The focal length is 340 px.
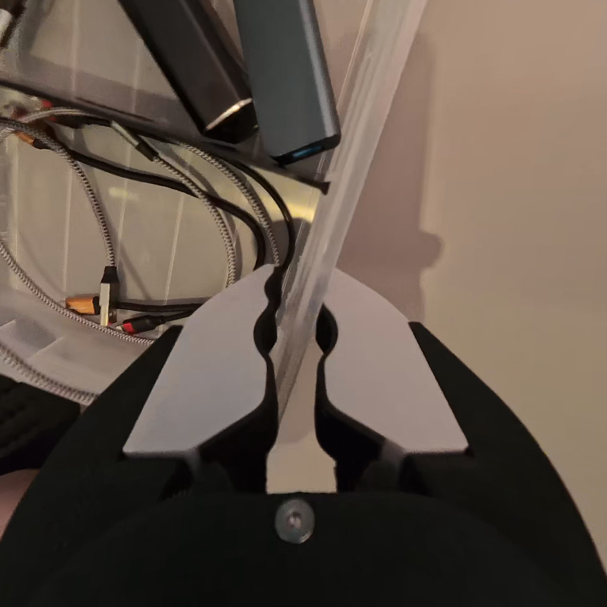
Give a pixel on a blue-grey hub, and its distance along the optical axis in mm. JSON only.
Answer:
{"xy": [281, 17], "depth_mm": 112}

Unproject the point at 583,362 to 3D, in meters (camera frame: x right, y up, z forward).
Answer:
(0.152, -0.031, 0.187)

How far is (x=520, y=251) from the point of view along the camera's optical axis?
0.559ft

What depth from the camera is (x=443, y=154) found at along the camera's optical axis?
0.16m

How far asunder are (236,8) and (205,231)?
104 millimetres

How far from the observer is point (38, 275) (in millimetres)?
217

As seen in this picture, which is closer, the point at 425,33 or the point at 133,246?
the point at 425,33

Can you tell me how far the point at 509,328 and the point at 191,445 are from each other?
0.18 m

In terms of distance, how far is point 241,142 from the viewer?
15.2 centimetres

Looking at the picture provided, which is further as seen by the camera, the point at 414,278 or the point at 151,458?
the point at 414,278

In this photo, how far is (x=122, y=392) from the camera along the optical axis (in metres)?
0.08

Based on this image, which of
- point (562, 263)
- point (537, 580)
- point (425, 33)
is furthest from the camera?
point (562, 263)

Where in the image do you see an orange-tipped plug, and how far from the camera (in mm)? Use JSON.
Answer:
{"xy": [82, 305], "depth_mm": 209}

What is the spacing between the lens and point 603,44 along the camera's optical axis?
0.14m

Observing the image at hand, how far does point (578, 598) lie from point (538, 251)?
0.524 feet

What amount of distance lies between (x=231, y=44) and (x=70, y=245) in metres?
0.15

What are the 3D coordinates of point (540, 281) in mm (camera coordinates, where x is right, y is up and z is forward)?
(122, 12, 175)

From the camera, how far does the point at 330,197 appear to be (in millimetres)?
107

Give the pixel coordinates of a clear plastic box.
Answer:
(376, 60)

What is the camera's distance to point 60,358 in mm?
207
